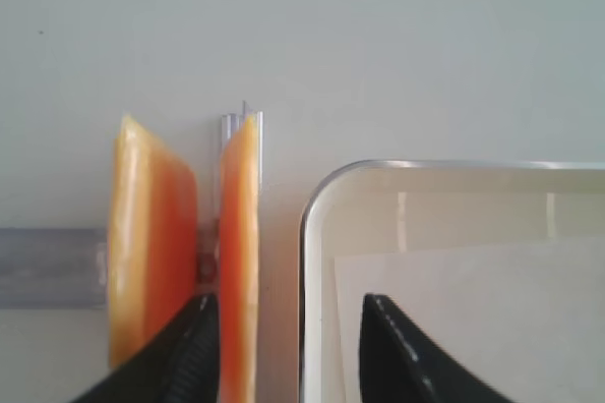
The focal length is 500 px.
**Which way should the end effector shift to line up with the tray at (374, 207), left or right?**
right

